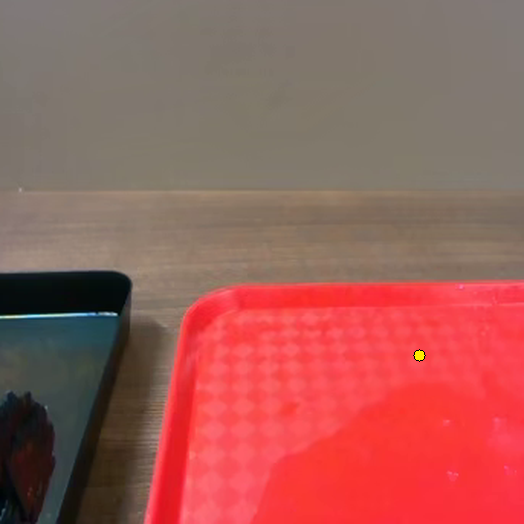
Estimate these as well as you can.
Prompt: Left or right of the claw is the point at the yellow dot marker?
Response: I'd say right.

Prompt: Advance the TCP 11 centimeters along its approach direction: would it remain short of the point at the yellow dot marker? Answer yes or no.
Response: Yes.

